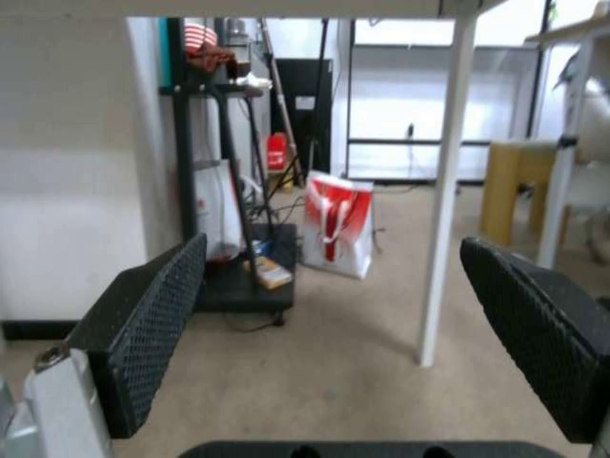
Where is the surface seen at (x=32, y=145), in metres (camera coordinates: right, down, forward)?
(-0.743, -0.179, 0.827)

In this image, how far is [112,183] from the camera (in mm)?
860

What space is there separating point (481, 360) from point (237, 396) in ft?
2.306

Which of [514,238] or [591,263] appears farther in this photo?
[514,238]

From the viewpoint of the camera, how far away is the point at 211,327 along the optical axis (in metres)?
1.033

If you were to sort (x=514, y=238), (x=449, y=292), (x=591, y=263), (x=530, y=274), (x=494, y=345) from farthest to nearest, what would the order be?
(x=514, y=238) → (x=591, y=263) → (x=449, y=292) → (x=494, y=345) → (x=530, y=274)

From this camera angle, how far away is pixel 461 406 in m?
0.761

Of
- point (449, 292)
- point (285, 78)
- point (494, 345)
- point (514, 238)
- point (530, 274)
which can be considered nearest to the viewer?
point (530, 274)

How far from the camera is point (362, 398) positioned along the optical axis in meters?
0.785

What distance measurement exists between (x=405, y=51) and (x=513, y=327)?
3.067m

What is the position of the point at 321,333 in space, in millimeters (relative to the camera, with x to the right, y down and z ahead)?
(50, 246, 1017)

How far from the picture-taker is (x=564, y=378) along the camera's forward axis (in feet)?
0.250

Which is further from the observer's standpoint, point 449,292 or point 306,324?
point 449,292

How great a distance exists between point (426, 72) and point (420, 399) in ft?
8.557

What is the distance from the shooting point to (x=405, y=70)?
9.209 feet

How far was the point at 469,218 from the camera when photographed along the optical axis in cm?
215.2

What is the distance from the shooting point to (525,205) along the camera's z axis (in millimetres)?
2434

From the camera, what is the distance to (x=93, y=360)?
0.065 metres

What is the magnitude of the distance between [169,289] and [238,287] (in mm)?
1014

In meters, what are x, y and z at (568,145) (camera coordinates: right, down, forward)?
(0.986, -0.250, 1.143)

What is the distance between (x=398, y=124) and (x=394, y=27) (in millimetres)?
710

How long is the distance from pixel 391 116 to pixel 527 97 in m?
1.214
